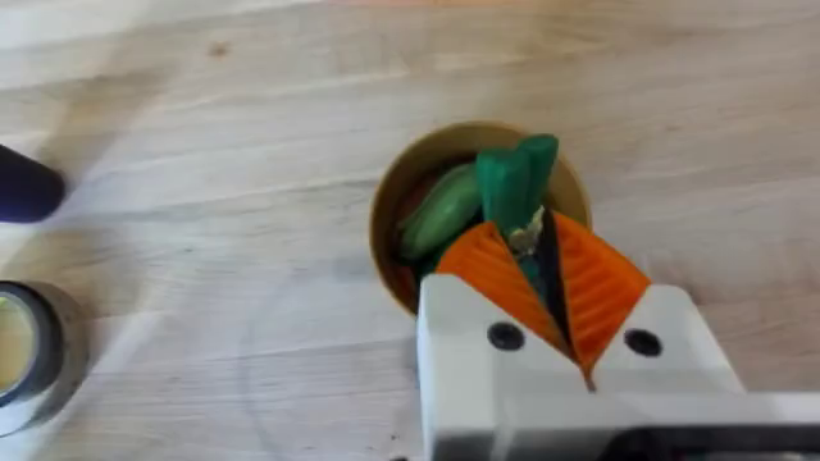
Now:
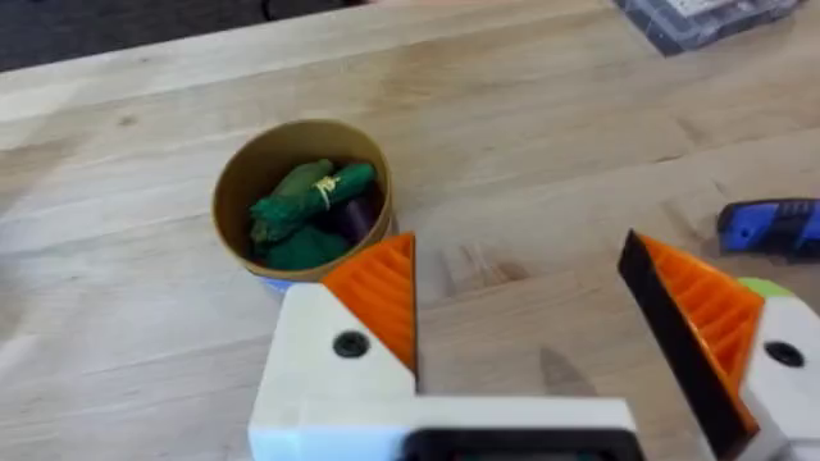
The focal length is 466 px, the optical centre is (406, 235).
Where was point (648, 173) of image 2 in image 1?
out of view
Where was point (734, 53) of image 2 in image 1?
out of view
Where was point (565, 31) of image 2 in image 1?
out of view
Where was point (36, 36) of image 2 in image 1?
out of view
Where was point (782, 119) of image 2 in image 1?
out of view
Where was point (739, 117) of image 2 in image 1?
out of view
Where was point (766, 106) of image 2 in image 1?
out of view
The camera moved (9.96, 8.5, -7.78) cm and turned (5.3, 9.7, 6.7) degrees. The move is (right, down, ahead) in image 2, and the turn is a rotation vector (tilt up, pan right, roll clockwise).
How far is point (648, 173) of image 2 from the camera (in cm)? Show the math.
In image 1: out of view, so can't triangulate
Depth: about 48.7 cm
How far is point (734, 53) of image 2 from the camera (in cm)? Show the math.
In image 1: out of view, so can't triangulate
Depth: about 54.5 cm
